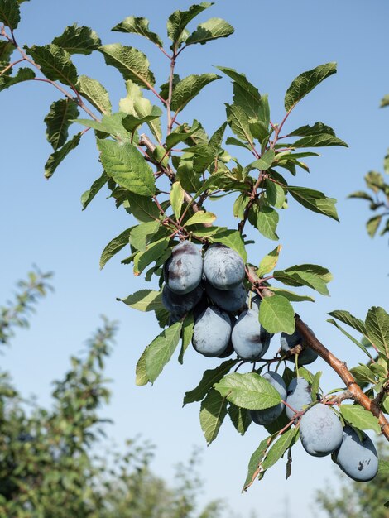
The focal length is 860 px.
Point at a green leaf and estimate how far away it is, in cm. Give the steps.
Location: (248, 390)
Edges: (216, 383), (280, 400)
Size in pixels = √((280 − 216)² + (400 − 383)²) = 66 px
Actual size ≈ 5.7 cm
Distance = focal length × actual size ÷ size in pixels = 860 × 5.7 ÷ 66 = 74.3 cm
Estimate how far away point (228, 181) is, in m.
0.818
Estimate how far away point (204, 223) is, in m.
0.786
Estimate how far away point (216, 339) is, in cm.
74.8
